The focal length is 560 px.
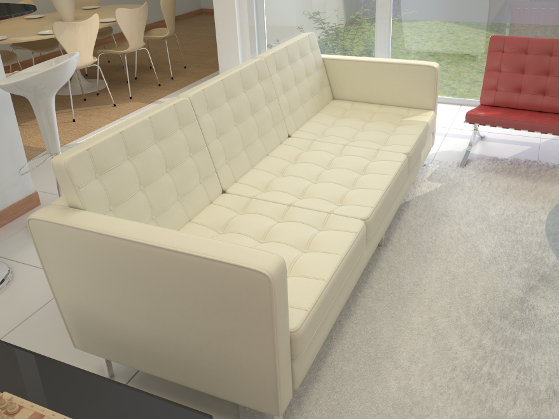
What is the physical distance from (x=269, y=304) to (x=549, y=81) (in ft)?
10.2

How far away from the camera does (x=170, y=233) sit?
1845 mm

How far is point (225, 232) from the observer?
2.46m

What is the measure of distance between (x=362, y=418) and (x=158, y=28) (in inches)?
221

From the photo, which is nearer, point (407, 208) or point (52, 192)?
point (407, 208)

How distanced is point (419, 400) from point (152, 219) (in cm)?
125

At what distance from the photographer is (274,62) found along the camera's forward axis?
10.8 ft

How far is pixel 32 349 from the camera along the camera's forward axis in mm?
2507

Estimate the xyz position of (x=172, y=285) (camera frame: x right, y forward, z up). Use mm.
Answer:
(-343, 1842, -244)

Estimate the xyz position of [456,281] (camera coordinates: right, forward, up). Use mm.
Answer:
(868, 2770, -350)

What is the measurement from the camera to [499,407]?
2096 millimetres

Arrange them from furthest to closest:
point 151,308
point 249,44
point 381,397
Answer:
1. point 249,44
2. point 381,397
3. point 151,308

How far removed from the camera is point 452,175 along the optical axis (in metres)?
3.81

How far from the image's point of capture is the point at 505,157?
4038 mm

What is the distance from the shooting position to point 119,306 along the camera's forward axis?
2012 millimetres

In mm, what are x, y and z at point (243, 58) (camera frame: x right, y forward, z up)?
(-379, 5786, 1572)

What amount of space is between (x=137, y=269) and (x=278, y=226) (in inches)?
29.4

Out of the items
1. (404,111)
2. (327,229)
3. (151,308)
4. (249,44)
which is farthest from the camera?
(249,44)

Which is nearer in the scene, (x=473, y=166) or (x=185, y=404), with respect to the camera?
(x=185, y=404)

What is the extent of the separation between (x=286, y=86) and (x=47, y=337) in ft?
6.19

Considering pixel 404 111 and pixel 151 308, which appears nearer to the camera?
pixel 151 308

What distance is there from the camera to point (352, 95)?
12.8 ft

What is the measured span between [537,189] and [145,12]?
4.17 metres
